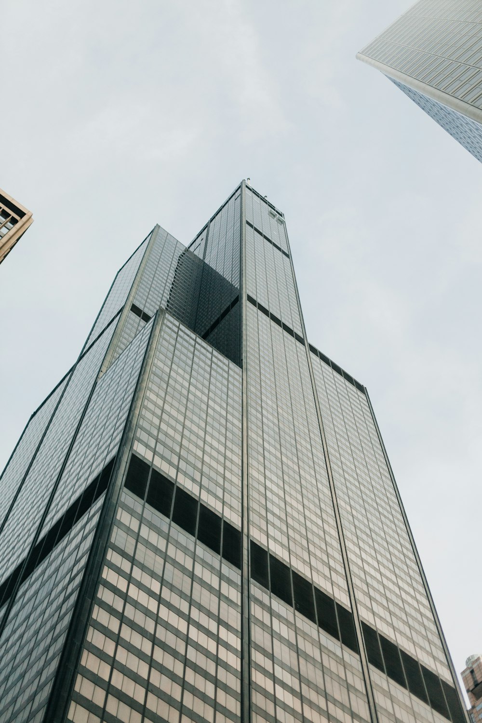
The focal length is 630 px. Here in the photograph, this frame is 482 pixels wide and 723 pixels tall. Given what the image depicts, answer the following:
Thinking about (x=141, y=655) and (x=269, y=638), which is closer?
(x=141, y=655)

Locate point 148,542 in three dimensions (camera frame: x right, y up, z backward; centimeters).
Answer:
(-929, -1826, -6338)

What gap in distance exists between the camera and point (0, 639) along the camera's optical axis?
65.4 m

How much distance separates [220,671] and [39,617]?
18.0 meters

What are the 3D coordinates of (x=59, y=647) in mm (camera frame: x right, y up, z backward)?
(-14670, -23064, -50781)

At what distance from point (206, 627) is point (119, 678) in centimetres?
1202

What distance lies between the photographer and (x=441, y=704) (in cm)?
7631

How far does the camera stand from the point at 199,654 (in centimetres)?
5634

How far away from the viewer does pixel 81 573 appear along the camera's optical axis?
2248 inches

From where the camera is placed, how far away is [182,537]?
224 feet

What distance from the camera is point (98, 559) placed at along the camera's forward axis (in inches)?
2263

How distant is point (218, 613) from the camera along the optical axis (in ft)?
204

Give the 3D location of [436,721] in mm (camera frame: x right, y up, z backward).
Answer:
(22708, -41702, -73000)

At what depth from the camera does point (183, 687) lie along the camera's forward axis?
2062 inches

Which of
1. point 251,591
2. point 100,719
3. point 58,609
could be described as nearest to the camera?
point 100,719

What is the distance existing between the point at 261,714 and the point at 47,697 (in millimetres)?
20183

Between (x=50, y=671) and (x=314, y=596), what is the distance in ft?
121

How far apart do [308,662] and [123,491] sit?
26.4 m

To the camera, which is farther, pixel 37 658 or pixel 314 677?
pixel 314 677

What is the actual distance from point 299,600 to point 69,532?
27777 millimetres

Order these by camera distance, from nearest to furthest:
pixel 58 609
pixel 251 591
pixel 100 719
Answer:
pixel 100 719, pixel 58 609, pixel 251 591

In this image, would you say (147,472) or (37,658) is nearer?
(37,658)

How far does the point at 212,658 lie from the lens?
5719 centimetres
